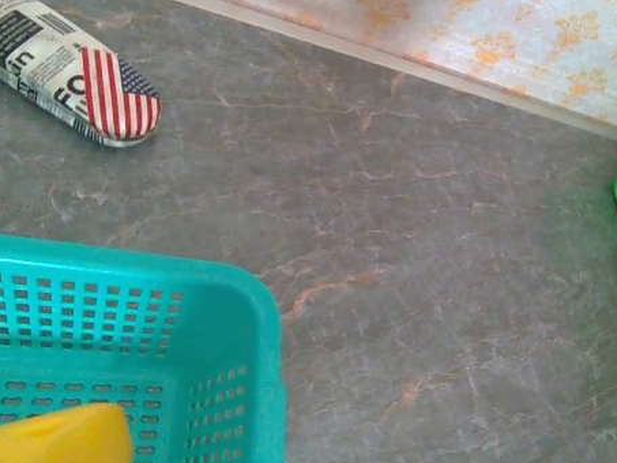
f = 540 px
I can touch the small striped shoe with my fingertips by moving 24 centimetres to the left, 1 centimetre up and 32 centimetres forward.
